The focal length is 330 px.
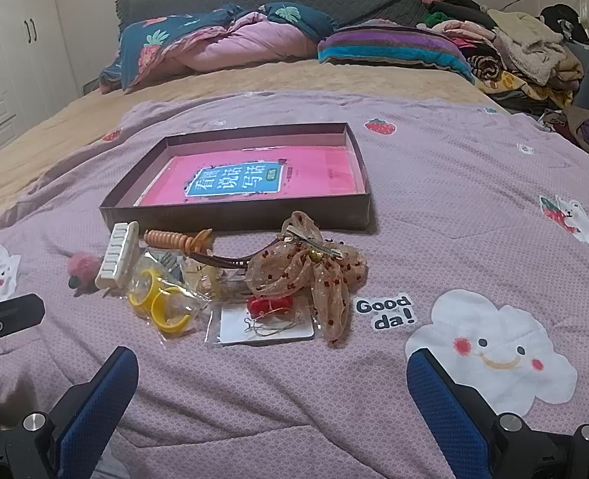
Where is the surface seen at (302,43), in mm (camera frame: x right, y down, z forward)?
(49, -867, 1287)

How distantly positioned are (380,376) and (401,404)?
0.083ft

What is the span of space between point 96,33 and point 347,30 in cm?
221.2

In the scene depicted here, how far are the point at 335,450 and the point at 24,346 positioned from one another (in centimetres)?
30.2

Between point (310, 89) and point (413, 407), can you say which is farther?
point (310, 89)

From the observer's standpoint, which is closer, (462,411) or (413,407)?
(462,411)

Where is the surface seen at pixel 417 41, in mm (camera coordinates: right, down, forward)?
(502, -794, 1097)

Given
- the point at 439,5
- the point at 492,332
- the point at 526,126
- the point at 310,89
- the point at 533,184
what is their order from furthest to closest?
the point at 439,5 > the point at 310,89 > the point at 526,126 > the point at 533,184 > the point at 492,332

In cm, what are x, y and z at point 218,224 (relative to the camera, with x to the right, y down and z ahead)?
(-8.0, -1.6, 34.5)

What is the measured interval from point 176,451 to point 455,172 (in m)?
0.461

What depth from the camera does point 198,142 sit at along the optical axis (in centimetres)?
52.2

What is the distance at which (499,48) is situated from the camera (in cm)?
129.2

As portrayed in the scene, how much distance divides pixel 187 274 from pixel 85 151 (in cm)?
48.7

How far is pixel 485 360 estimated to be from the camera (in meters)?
0.207

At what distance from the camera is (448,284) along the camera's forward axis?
265mm

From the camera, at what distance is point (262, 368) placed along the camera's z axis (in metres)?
0.217

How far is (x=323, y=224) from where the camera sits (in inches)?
13.40

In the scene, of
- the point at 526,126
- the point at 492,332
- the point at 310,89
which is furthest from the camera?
the point at 310,89

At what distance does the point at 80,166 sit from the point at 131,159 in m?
0.113

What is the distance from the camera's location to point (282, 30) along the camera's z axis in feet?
4.097

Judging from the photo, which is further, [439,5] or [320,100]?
[439,5]

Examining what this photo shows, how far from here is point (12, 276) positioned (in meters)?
0.326

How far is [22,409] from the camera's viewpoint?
204 mm
